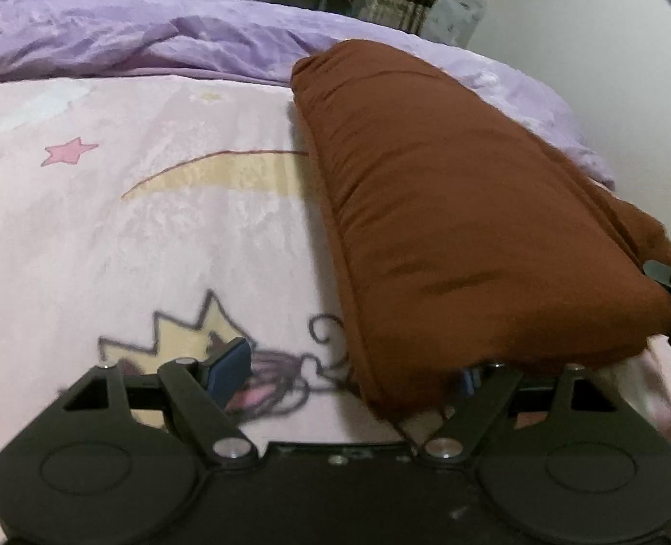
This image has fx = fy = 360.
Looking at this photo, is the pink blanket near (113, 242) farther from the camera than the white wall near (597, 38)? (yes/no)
No
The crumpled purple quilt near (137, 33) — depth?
40.4 cm
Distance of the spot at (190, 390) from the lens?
8.0 cm
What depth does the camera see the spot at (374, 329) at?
14.4 cm
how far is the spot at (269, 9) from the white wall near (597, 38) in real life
148.8 cm
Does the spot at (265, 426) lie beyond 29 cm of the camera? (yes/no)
No
